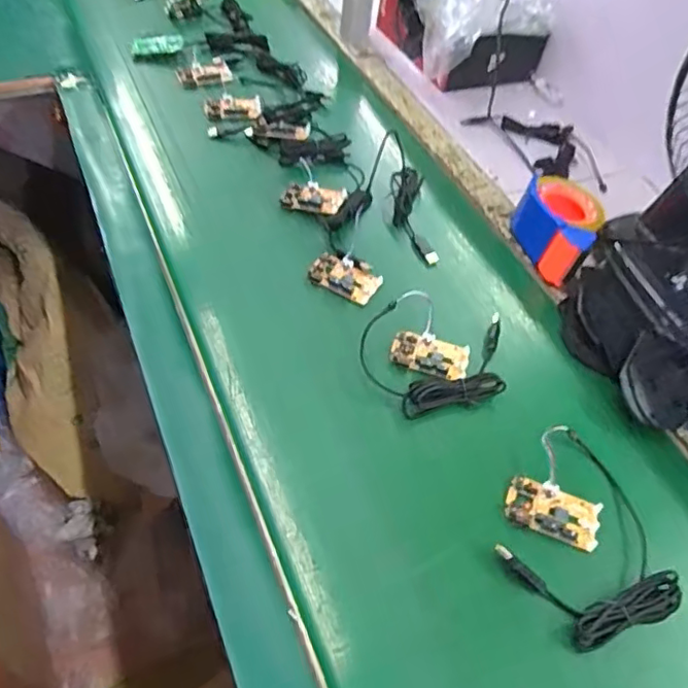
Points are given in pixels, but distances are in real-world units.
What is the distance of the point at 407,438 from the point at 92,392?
82.9 centimetres

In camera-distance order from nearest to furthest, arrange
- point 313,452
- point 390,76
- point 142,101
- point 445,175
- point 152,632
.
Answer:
point 313,452
point 445,175
point 142,101
point 390,76
point 152,632

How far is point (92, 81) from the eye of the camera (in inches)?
36.49

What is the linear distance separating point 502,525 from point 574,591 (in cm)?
7.4

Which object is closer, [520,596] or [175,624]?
[520,596]

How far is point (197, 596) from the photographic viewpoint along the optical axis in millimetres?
1156

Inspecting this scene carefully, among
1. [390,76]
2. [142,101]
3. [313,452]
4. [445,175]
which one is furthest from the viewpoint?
[390,76]

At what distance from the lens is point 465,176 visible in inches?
33.20

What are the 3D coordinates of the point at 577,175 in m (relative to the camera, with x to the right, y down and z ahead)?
(0.350, -0.252, 0.899)

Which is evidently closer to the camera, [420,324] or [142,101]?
[420,324]

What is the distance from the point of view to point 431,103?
100.5cm

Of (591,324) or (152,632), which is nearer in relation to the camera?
(591,324)

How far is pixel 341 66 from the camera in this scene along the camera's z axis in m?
1.037

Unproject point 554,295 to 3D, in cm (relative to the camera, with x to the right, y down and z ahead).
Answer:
(24.9, -5.8, 71.0)

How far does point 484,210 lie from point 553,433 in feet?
1.134

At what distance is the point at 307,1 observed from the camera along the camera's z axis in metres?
1.143

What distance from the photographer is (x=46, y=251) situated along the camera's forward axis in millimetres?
1261

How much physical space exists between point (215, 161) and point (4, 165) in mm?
898

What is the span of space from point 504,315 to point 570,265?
10.4cm

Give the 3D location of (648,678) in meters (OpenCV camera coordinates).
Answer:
(0.231, 0.254, 0.455)

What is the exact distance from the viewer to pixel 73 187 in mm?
1570

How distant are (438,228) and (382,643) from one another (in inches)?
19.38

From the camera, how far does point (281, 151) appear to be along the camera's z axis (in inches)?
32.76
